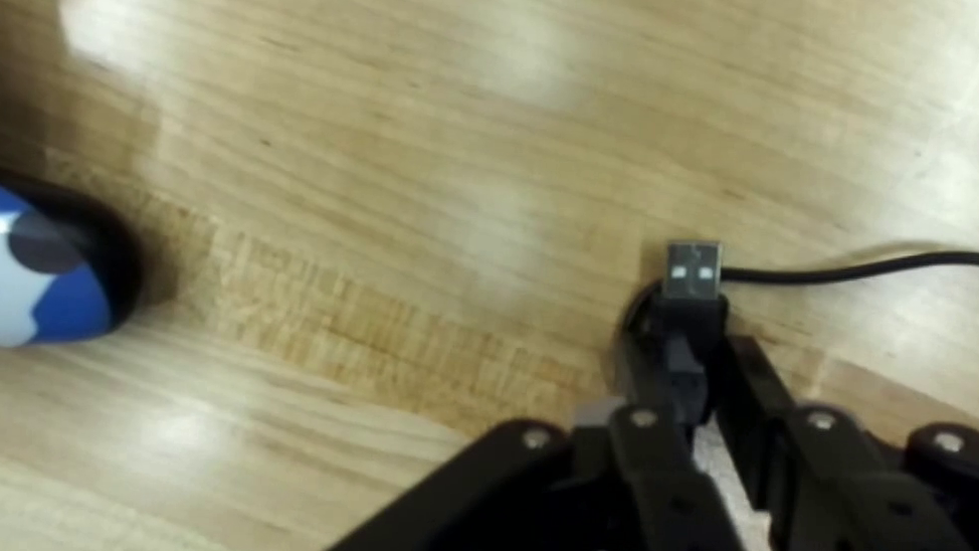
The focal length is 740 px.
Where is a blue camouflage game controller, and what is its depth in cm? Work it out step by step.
Location: (29, 265)
Edges: (29, 181), (29, 343)
Size in pixels = 343 - 181 = 162 px
True size ≈ 3.3 cm
Distance = focal length × true size / size in pixels = 740 × 3.3 / 162 = 15.1 cm
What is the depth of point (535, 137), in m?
0.17
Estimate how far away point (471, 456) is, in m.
0.11
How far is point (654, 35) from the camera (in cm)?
16.2
